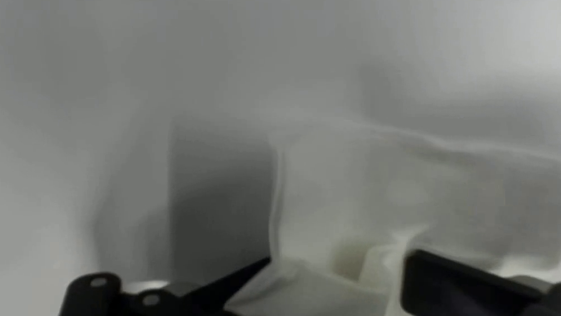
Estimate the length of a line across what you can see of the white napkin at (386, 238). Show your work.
Actual size ≈ 10.4 cm
Opposite edges: (271, 225), (559, 260)
Size in pixels = sqrt((559 - 271)^2 + (260 - 225)^2) = 290 px
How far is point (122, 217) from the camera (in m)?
0.129
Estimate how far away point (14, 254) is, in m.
0.131
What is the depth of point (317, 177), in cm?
12.7
